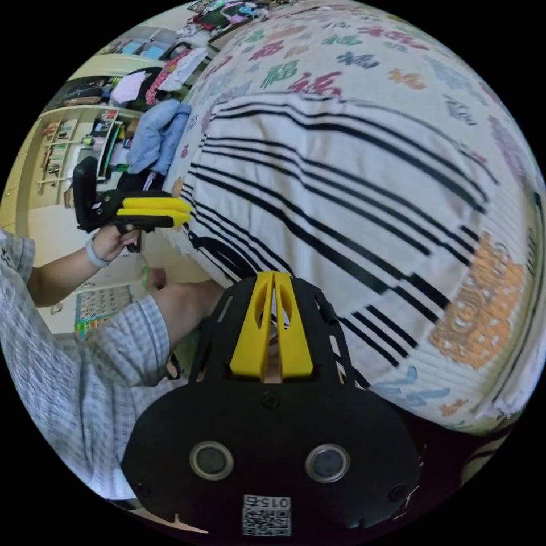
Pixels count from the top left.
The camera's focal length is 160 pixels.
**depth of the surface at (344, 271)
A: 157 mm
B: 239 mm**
A

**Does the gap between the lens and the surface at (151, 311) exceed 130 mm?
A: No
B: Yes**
B

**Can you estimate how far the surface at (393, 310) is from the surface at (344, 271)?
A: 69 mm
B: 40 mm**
A

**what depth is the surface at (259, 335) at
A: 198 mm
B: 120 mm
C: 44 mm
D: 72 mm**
D

